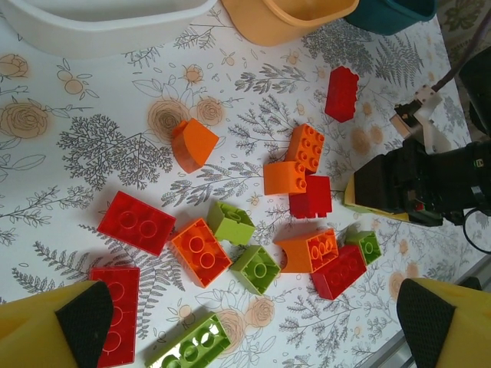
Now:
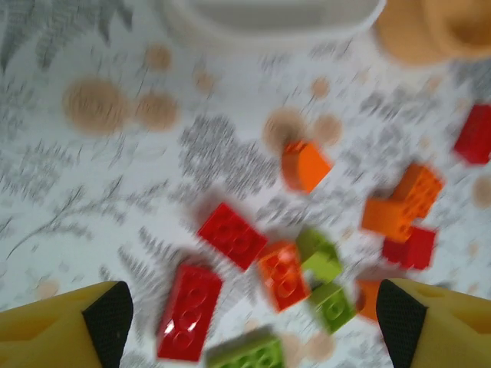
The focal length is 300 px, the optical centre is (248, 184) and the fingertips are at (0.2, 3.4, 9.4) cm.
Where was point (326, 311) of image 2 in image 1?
[252, 274]
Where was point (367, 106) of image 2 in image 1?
[241, 85]
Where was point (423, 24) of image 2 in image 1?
[268, 9]
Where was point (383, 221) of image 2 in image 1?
[282, 180]
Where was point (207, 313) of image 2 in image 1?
[131, 308]
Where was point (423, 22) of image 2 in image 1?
[267, 7]
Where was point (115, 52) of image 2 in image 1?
out of view
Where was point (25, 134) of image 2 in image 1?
out of view
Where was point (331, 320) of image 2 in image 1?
[258, 279]
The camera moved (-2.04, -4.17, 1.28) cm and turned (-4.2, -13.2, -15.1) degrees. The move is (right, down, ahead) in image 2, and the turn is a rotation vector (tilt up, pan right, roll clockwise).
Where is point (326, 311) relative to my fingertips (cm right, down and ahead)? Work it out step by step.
In image 1: (252, 274)
Lens distortion: small
Without the rotation = (252, 274) rotated by (4.2, 13.2, 15.1) degrees = (300, 259)
Shift in y = 259 - 311 = -52 px
Pixels from centre = 259 - 184 = 75 px
Depth = (focal length * move down - pixels from centre * move ahead) / shift = (300 * (-4.17) - 75 * 1.28) / (-52) = (-1251 - 96) / (-52) = -1347 / (-52) = 25.9 cm
Right of the camera = (x - centre x) * depth / focal length = (326 - 248) * 25.9 / 300 = 6.7 cm
Down from the camera = (y - centre y) * depth / focal length = (311 - 184) * 25.9 / 300 = 11.0 cm
Offset = (right, down, depth) - fingertips = (6.7, 11.0, 25.9) - (0.2, 3.4, 9.4) = (6.5, 7.6, 16.5) cm
If I closed now, would that point be between the fingertips? no
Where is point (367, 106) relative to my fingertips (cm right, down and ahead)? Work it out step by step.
In image 1: (241, 85)
Lens distortion: small
Without the rotation = (241, 85) rotated by (4.2, 13.2, 15.1) degrees = (342, 68)
Shift in y = 68 - 106 = -38 px
Pixels from centre = 68 - 184 = -116 px
Depth = (focal length * move down - pixels from centre * move ahead) / shift = (300 * (-4.17) - (-116) * 1.28) / (-38) = (-1251 - (-148.48)) / (-38) = -1102.52 / (-38) = 29.0 cm
Right of the camera = (x - centre x) * depth / focal length = (367 - 248) * 29.0 / 300 = 11.5 cm
Down from the camera = (y - centre y) * depth / focal length = (106 - 184) * 29.0 / 300 = -7.5 cm
Offset = (right, down, depth) - fingertips = (11.5, -7.5, 29.0) - (0.2, 3.4, 9.4) = (11.3, -10.9, 19.6) cm
If I closed now, would that point be between the fingertips? no
